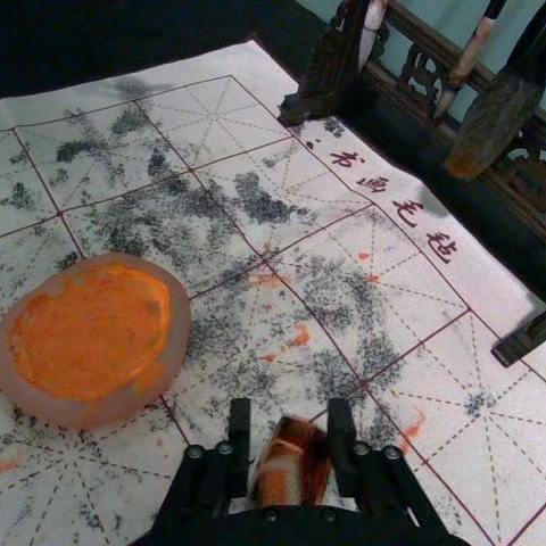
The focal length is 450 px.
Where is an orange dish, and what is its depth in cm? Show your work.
Pixel: (91, 342)
Edges: (14, 403), (179, 282)
Size in the image = √((179 - 14)² + (403 - 282)²) = 205 px
Actual size ≈ 10.2 cm
Distance = focal length × actual size / size in the image = 450 × 10.2 / 205 = 22.4 cm
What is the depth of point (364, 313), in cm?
28.0
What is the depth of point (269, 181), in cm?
34.4
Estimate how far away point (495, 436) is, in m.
0.246
